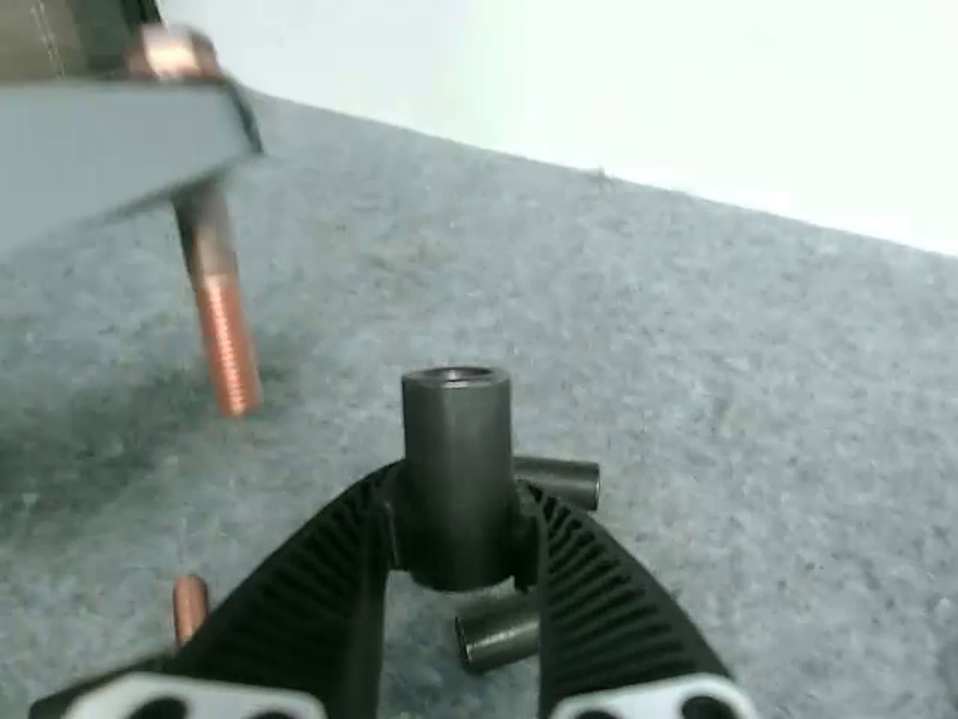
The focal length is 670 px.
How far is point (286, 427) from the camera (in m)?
0.279
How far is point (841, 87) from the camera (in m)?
0.368
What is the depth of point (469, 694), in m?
0.194
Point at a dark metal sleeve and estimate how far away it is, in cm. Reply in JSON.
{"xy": [457, 487], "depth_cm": 11.1}
